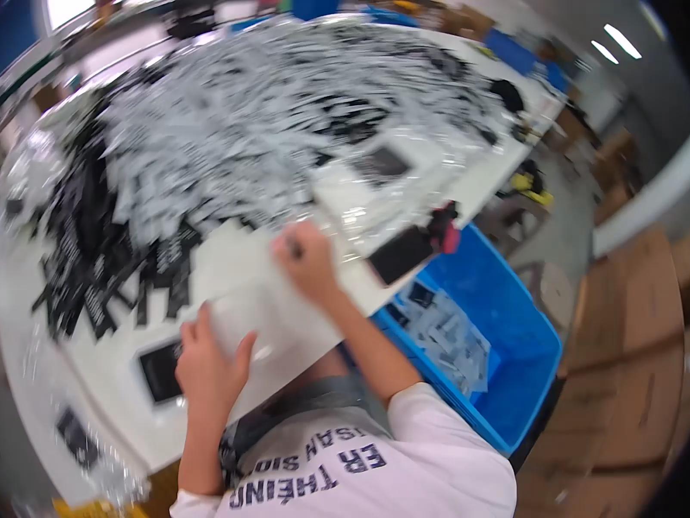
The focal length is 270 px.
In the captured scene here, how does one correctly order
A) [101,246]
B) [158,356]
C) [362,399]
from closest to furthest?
[158,356] → [101,246] → [362,399]

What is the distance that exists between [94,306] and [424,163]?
64.7cm

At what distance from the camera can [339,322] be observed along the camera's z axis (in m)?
0.319

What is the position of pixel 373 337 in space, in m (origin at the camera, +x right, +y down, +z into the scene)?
(0.038, 0.100, 0.332)

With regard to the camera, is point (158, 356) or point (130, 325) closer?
point (158, 356)

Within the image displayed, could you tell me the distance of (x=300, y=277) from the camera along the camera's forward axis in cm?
29.8

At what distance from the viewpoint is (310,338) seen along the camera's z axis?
0.387 metres

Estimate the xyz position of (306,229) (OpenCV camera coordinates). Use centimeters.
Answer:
(-4.5, -3.4, 30.6)

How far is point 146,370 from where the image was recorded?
27.2 centimetres

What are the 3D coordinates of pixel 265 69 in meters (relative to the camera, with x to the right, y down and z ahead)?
(-0.154, -0.389, 0.422)

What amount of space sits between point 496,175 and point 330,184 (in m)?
0.587

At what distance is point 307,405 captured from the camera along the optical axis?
453 millimetres

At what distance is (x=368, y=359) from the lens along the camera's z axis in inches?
13.07

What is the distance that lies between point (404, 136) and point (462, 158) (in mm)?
148

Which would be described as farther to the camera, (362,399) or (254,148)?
(362,399)

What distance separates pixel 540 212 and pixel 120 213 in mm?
1752

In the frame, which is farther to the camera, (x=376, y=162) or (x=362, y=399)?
(x=362, y=399)

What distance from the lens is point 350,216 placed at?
406mm

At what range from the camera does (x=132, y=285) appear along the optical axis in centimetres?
34.4

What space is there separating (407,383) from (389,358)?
0.195 feet

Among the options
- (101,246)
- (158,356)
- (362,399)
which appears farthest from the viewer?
(362,399)

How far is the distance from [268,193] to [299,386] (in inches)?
14.93

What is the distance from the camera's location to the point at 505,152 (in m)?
0.767
